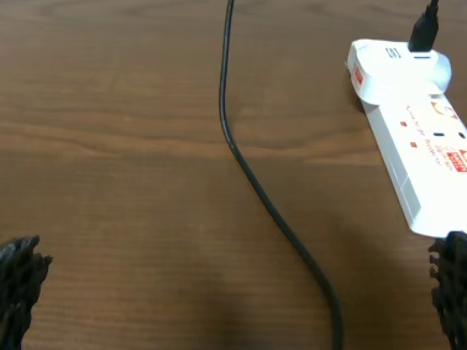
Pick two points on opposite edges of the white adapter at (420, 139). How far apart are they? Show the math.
Physical size ≈ 5.7 cm
Edge pixels: (382, 157), (461, 120)
Size in the image = √((461 - 382)² + (157 - 120)²) = 87 px
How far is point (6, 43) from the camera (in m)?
0.429
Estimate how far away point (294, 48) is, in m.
0.419
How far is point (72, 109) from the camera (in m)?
0.342
